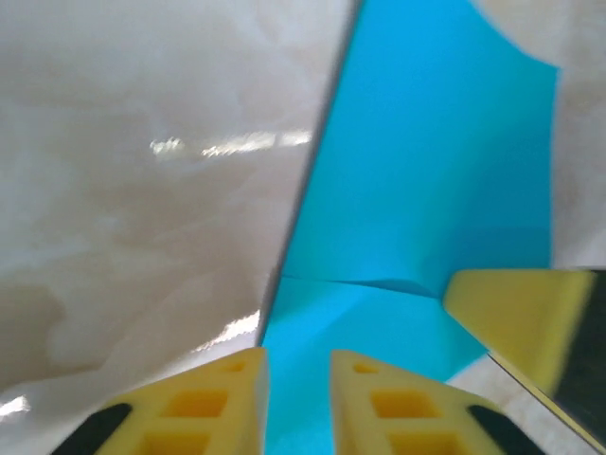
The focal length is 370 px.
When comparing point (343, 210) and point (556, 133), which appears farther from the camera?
point (556, 133)

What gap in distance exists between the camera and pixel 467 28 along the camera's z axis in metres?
0.123

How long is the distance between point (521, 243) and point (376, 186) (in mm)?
93

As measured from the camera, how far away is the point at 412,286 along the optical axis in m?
0.138

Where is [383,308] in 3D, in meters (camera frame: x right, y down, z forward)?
(0.031, 0.028, 0.133)

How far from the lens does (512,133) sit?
0.147 m

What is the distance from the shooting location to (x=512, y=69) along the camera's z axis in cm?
13.8

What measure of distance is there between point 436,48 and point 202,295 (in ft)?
0.343

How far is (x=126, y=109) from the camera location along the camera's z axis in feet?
0.263

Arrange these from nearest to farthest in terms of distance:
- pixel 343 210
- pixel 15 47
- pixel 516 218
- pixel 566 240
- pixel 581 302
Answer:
1. pixel 15 47
2. pixel 581 302
3. pixel 343 210
4. pixel 516 218
5. pixel 566 240

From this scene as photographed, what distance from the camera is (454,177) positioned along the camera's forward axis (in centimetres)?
13.6

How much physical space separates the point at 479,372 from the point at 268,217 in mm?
140

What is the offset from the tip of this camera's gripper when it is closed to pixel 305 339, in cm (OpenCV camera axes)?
(0.2, 0.0, 2.5)

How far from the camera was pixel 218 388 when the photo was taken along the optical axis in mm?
71

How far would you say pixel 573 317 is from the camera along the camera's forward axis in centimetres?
9.0

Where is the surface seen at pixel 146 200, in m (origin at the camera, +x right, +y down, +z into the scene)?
(-0.035, -0.007, 0.087)

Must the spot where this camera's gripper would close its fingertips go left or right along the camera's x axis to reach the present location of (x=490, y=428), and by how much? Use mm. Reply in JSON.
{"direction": "right", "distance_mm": 30}

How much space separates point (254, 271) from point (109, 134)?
0.162 ft

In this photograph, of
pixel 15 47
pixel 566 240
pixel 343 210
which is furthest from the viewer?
pixel 566 240

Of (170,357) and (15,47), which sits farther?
(170,357)

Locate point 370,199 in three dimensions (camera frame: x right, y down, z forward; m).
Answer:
(0.023, -0.010, 0.119)

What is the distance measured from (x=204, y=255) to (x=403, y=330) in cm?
8.5

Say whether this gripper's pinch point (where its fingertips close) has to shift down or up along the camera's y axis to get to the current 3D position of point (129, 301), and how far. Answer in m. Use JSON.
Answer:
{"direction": "up", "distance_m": 0.017}

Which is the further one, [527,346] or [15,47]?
[527,346]

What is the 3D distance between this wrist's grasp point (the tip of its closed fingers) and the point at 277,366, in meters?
0.024

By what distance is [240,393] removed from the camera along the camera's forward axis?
6.8 centimetres
